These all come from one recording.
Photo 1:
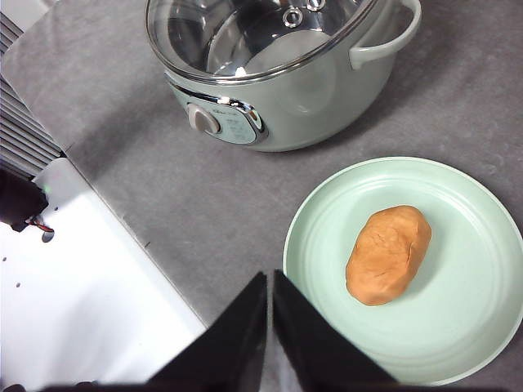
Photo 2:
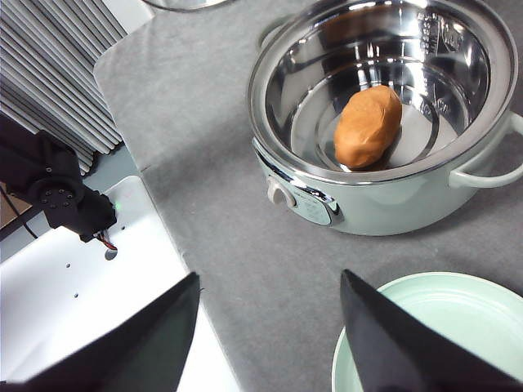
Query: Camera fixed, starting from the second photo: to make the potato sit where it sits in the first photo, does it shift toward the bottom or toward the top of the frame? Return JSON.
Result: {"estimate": "toward the bottom"}
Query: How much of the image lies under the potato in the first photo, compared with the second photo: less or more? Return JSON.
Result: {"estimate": "less"}
